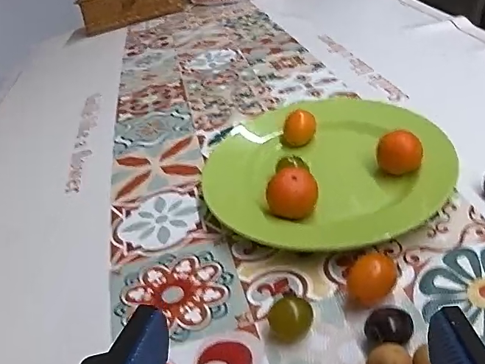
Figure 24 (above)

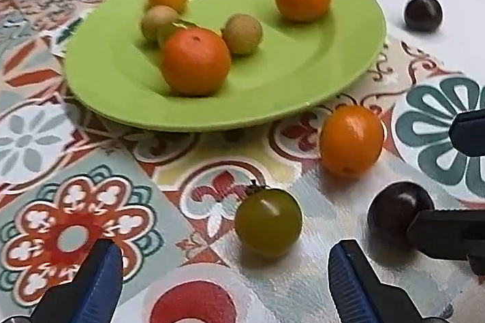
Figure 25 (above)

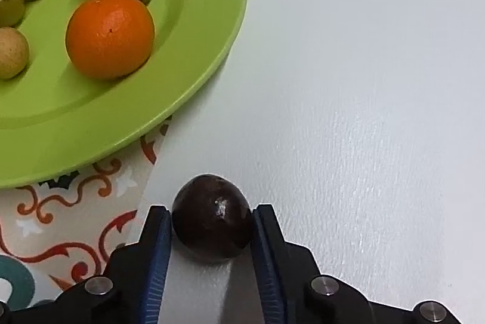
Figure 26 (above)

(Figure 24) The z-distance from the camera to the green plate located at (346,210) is 35.5 centimetres.
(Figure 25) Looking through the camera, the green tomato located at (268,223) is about 15.9 centimetres away.
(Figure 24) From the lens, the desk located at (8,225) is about 40.6 centimetres away.
